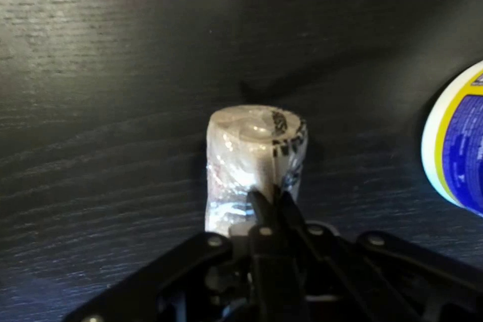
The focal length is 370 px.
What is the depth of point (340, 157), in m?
0.249
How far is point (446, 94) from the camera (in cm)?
23.2
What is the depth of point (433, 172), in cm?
24.3
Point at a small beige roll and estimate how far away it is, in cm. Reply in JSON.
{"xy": [257, 133], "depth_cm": 16.7}
